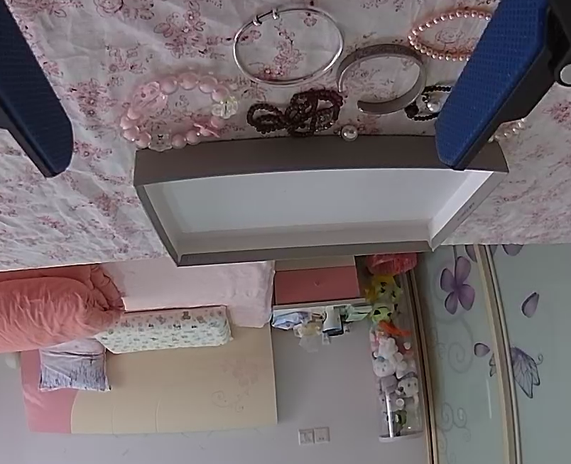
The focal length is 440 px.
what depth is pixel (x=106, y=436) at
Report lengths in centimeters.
213.3 centimetres
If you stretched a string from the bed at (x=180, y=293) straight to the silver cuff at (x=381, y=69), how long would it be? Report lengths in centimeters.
156.9 centimetres
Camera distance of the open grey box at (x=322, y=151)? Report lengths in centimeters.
34.7 centimetres
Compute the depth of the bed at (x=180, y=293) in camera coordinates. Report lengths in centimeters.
173.3 centimetres
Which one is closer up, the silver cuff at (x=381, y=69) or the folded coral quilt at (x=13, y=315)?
the silver cuff
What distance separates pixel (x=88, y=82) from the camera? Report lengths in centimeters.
26.0 centimetres
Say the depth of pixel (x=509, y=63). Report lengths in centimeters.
7.4 centimetres
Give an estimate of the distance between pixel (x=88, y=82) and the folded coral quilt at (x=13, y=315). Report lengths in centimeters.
116.5 centimetres
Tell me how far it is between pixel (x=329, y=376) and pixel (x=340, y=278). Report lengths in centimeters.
59.7 centimetres
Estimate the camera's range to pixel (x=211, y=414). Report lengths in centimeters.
217.7 centimetres
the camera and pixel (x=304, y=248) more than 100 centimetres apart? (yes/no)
no
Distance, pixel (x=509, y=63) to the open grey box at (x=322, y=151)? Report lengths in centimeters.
27.4 centimetres
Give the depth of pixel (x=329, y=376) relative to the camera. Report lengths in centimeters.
236.1 centimetres
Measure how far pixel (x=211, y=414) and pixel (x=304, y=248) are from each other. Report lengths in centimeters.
194.2 centimetres
